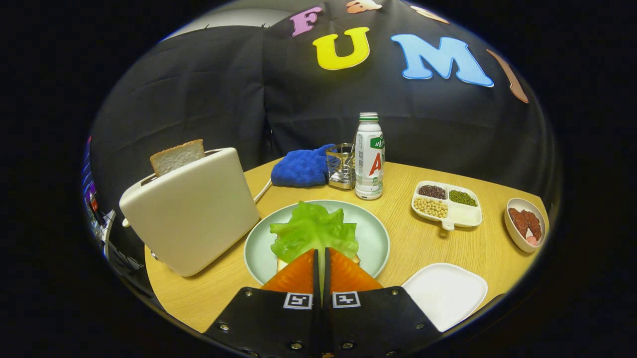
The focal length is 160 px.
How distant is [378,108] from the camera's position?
54.6 centimetres

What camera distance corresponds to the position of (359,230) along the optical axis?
24.1 centimetres

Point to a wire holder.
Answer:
(341, 167)

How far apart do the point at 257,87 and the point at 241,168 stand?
1.003 m

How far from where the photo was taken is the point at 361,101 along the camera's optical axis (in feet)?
1.892

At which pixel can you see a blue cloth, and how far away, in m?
(302, 168), 0.412 m

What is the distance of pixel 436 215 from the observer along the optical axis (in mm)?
240

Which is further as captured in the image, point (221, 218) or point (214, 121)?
point (214, 121)

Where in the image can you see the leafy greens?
[313, 231]

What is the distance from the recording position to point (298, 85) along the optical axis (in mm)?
716

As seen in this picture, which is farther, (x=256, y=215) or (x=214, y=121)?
(x=214, y=121)

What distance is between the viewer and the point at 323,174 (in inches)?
16.56

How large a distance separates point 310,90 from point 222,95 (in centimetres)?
55.4

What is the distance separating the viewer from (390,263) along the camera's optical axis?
18.3 centimetres

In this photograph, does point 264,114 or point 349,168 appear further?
point 264,114

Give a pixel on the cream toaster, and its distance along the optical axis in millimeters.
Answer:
(194, 214), 160 millimeters

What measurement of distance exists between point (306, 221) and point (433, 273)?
18.3 cm

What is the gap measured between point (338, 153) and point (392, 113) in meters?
0.352

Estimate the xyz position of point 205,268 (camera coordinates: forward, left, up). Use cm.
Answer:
(16.8, 18.3, -14.8)

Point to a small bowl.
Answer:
[525, 224]

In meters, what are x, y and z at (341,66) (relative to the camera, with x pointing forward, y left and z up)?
(0.537, -0.079, 0.609)

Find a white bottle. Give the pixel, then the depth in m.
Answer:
[370,157], 0.312 m

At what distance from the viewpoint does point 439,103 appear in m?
0.383
